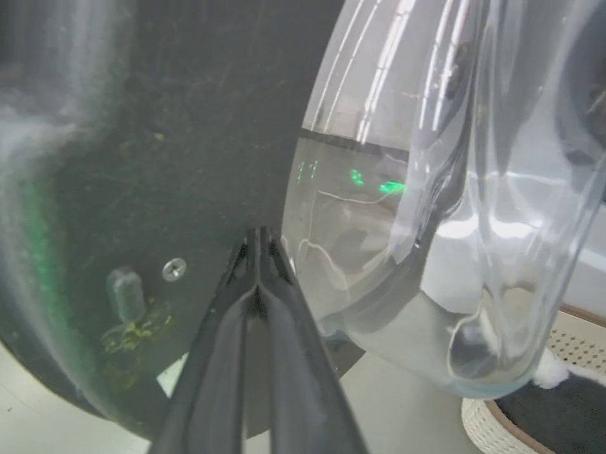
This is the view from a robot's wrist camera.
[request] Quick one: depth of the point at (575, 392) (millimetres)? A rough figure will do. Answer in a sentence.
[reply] The depth is 427 millimeters.
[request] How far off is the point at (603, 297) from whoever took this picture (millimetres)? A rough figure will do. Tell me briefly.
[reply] 450 millimeters.
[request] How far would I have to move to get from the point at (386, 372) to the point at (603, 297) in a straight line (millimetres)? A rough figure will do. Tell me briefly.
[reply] Looks like 335 millimeters.
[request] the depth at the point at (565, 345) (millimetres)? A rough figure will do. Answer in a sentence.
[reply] The point at (565, 345) sits about 501 millimeters away.
